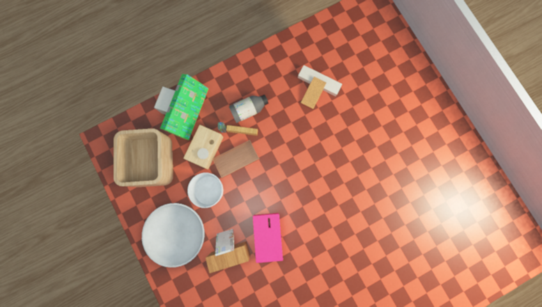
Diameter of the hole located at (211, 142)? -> 0.014 meters
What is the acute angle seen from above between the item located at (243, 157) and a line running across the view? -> 27 deg
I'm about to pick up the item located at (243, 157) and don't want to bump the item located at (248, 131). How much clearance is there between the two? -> 0.017 meters
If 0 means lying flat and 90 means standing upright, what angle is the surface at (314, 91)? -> 15 deg
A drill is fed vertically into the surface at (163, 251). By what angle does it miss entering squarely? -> 34 deg
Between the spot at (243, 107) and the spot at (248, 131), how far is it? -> 0.069 meters
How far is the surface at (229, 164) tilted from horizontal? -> 0 deg
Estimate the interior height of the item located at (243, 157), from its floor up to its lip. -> 0.009 meters
